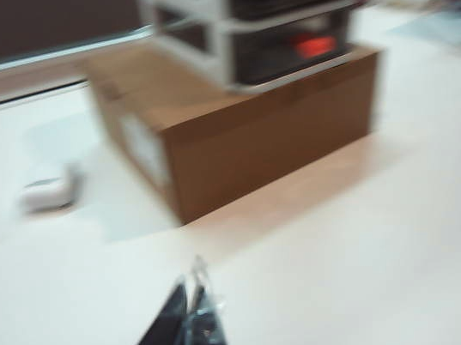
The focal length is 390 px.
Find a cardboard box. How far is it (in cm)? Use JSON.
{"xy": [207, 144], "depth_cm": 29.2}
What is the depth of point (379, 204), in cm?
31.9
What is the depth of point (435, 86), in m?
0.494
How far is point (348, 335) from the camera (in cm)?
22.8
